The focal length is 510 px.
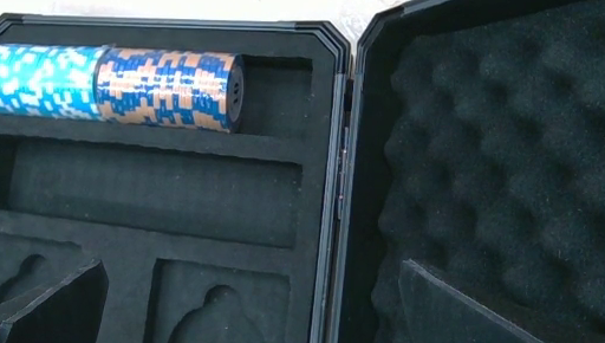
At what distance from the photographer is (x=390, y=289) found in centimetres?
22.8

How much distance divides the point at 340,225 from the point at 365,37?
8.6cm

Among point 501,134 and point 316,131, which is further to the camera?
point 316,131

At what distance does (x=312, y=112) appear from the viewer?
0.244 m

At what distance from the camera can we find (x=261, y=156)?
0.804 feet

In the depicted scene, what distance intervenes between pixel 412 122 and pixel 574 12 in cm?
7.6

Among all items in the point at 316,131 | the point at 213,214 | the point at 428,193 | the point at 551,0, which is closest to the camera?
the point at 551,0

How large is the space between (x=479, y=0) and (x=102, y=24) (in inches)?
7.38

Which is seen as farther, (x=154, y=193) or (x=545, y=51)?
(x=154, y=193)

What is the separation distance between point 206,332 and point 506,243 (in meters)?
0.150

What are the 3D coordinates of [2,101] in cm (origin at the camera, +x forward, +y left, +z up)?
(25.6, 15.8, 3.7)

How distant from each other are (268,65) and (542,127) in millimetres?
134

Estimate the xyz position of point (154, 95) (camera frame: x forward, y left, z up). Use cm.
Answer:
(23.9, 7.1, 3.6)

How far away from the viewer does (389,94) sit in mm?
238

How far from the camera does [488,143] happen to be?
0.201 m

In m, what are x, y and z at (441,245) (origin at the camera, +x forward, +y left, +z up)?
(0.214, -0.055, -0.029)

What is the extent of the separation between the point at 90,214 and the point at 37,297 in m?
0.185

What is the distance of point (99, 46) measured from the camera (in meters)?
0.258

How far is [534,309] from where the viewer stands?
0.181 metres

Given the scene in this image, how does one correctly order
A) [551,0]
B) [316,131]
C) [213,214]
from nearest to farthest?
[551,0] < [316,131] < [213,214]

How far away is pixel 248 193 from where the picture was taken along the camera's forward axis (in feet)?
0.869

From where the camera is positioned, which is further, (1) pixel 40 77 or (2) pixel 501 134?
(1) pixel 40 77

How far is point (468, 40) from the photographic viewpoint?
21.2 cm
